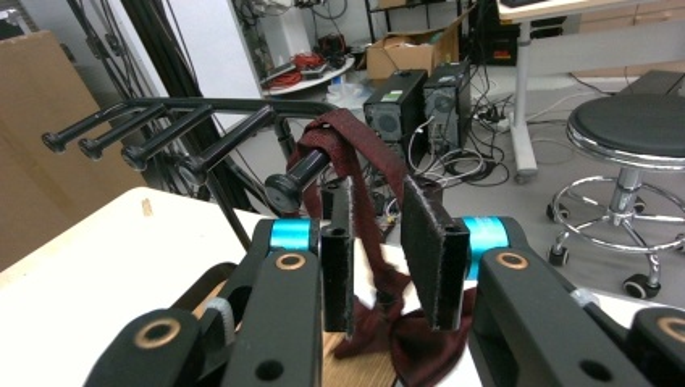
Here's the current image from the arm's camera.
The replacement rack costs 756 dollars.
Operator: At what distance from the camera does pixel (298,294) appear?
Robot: Relative to the camera, pixel (298,294) sits at a depth of 5.8 centimeters.
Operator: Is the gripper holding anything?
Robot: No, its jaws are open and don't appear to be gripping anything.
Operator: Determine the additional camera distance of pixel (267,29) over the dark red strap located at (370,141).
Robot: Along the depth axis, pixel (267,29) lies beyond the dark red strap located at (370,141) by 263.4 centimeters.
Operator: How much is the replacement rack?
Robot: 756 dollars
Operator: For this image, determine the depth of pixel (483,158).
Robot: From where the picture was taken, pixel (483,158) is about 154.7 centimeters away.
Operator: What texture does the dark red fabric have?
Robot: It has a fine, speckled texture.
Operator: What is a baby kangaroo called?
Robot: A joey
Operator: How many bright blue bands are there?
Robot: Two
